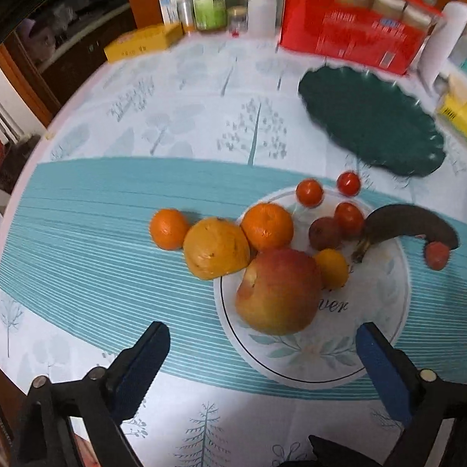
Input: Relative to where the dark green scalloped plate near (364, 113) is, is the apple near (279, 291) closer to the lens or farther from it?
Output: Closer.
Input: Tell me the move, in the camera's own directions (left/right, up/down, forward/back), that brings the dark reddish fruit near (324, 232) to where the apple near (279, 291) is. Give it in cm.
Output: 4.4 centimetres left, 4.5 centimetres down and 5.0 centimetres back.
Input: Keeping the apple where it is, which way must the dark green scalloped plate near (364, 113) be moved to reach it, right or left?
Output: Left.
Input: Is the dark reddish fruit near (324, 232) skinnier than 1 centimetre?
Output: Nope.
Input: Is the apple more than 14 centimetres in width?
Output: Nope.
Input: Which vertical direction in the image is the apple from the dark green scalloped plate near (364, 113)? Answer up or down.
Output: Down.
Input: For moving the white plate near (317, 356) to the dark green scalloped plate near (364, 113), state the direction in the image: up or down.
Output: Up.
